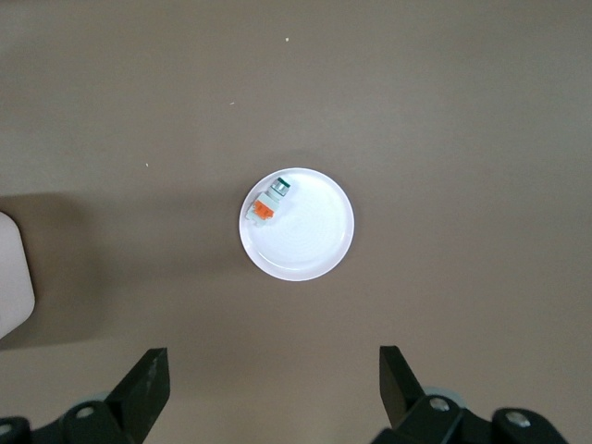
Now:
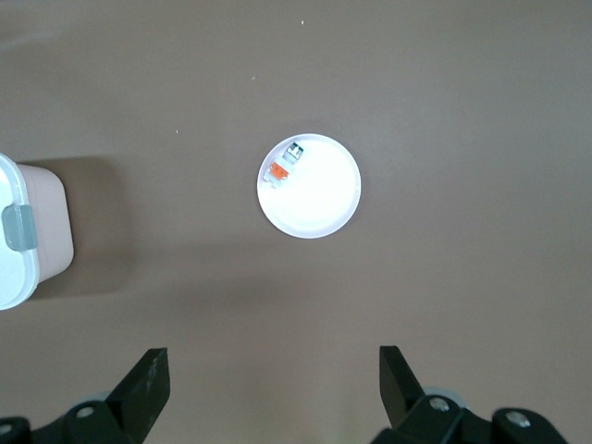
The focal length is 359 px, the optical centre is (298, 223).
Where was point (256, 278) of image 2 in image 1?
[241, 322]
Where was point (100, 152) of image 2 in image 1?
[59, 188]
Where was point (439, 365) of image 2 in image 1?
hidden
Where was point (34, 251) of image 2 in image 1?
out of view
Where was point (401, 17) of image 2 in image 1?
[399, 33]
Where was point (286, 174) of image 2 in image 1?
[271, 213]
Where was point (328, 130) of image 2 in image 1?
[317, 162]
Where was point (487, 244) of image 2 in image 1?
[487, 281]
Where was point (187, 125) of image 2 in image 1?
[158, 157]
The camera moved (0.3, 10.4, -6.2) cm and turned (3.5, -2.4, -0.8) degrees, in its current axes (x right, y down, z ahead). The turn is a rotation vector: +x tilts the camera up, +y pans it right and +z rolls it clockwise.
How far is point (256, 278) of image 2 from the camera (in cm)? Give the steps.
Same point in image 1: (241, 322)
Lens distortion: small
With the camera's turn undone = (241, 322) rotated by (-3.5, 2.4, 0.8) degrees = (254, 345)
Shift in y = 345 - 278 = 67 px
Pixels from centre = 345 - 223 = 122 px
Depth = (focal length * move down - pixels from centre * move ahead) / shift = (359 * 10.4 - 122 * (-6.2)) / 67 = (3733.6 - (-756.4)) / 67 = 4490 / 67 = 67.0 cm
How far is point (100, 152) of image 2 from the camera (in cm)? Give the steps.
Same point in image 1: (59, 188)
Lens distortion: small
With the camera's turn undone = (59, 188) rotated by (-3.5, 2.4, 0.8) degrees = (81, 208)
Shift in y = 208 - 152 = 56 px
Pixels from centre = 208 - 223 = -15 px
Depth = (focal length * move down - pixels from centre * move ahead) / shift = (359 * 10.4 - (-15) * (-6.2)) / 56 = (3733.6 - 93) / 56 = 3640.6 / 56 = 65.0 cm
